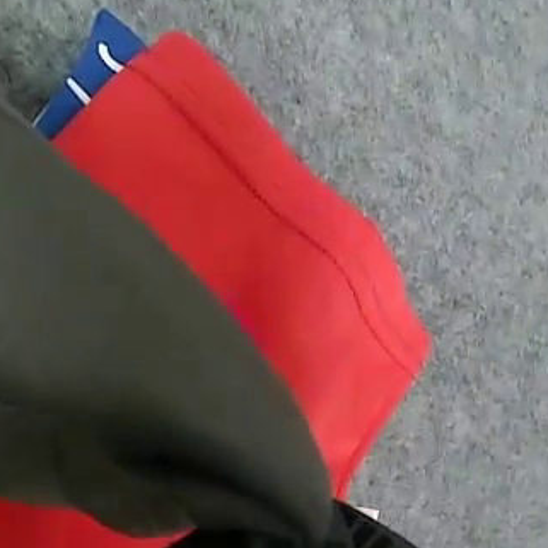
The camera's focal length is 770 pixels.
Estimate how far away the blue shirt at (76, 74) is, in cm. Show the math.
Real size: about 3.4 cm
Endpoints: (46, 104), (126, 25)
Size in pixels = sqrt((126 - 46)^2 + (104 - 25)^2) = 112 px
Depth = focal length * real size / size in pixels = 770 * 3.4 / 112 = 23.4 cm
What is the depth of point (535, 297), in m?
0.401
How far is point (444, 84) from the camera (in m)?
0.337
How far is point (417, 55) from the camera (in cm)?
32.4
